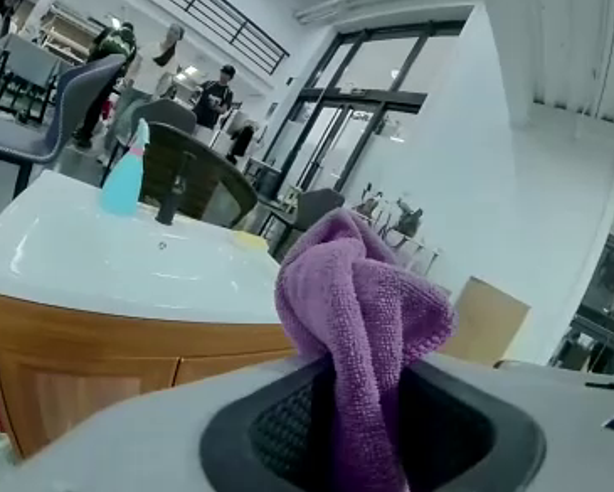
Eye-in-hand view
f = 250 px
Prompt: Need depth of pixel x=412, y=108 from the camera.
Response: 317.9 centimetres

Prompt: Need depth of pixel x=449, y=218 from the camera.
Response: 228.7 centimetres

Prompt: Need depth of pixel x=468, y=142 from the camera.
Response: 225.4 centimetres

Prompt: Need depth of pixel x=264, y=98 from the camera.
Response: 543.9 centimetres

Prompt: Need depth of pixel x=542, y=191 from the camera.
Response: 166.5 centimetres

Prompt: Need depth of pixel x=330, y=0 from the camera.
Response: 400.8 centimetres

